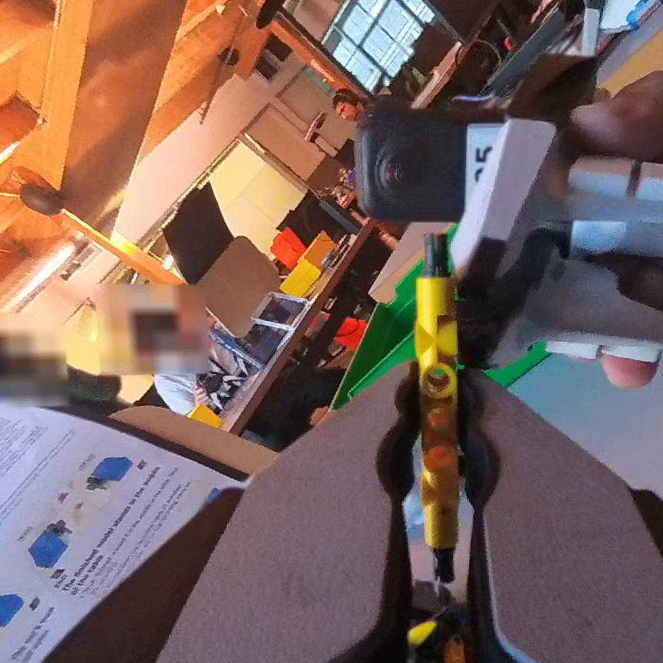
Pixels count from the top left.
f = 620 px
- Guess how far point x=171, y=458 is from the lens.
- From the look of it, point x=171, y=458 is 572 millimetres from the camera.
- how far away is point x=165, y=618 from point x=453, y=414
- The direct distance between point x=453, y=414 and point x=165, y=618 works out to 65 millimetres.
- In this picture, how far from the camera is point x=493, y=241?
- Relative to the camera, point x=493, y=241 sits at a depth of 138 millimetres.
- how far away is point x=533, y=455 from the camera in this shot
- The distance between the lens and point x=533, y=455 is 95 millimetres.
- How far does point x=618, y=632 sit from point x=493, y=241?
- Between point x=493, y=241 and point x=618, y=632, the distance is 93 millimetres.
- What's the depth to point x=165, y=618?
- Point x=165, y=618 appears at a camera distance of 75 millimetres.
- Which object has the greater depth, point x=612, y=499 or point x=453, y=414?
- Between point x=453, y=414 and point x=612, y=499, the one that lies farther from the camera is point x=453, y=414.
